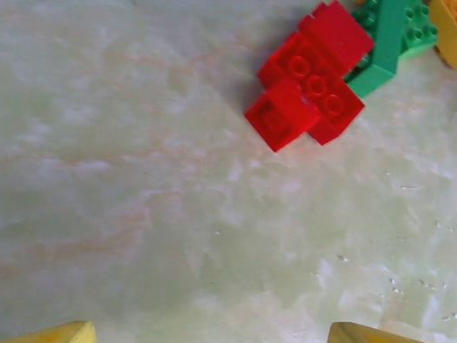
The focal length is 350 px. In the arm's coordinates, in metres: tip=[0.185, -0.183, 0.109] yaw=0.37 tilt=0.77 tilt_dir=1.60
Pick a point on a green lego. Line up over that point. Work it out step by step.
Green lego: at (391, 39)
Where the gripper would land: (157, 300)
Offset right in the image ≈ 0.141 m
Offset up in the image ≈ 0.166 m
Image right, in the arm's axes = (cos(yaw), sin(yaw)) = (cos(0.37), sin(0.37)) = (0.932, 0.362)
Image up, in the arm's axes = (-sin(yaw), cos(yaw)) = (-0.362, 0.932)
Move = offset right × image right + offset up × image up = 0.141 × (0.932, 0.362) + 0.166 × (-0.362, 0.932) = (0.071, 0.206) m
New position = tip + move = (0.185, -0.183) + (0.071, 0.206) = (0.256, 0.023) m
Distance to move = √(0.071² + 0.206²) = 0.218 m
Already lined up (within 0.02 m)? 0.218 ≥ 0.02, so no
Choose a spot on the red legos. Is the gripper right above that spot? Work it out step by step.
Red legos: at (312, 79)
Where the gripper would land: (157, 300)
Offset right in the image ≈ 0.086 m
Offset up in the image ≈ 0.134 m
Image right, in the arm's axes = (cos(yaw), sin(yaw)) = (cos(0.37), sin(0.37)) = (0.932, 0.362)
Image up, in the arm's axes = (-sin(yaw), cos(yaw)) = (-0.362, 0.932)
Move = offset right × image right + offset up × image up = 0.086 × (0.932, 0.362) + 0.134 × (-0.362, 0.932) = (0.032, 0.156) m
New position = tip + move = (0.185, -0.183) + (0.032, 0.156) = (0.217, -0.027) m
Distance to move = √(0.032² + 0.156²) = 0.159 m
Lined up (within 0.02 m)? 0.159 ≥ 0.02, so no
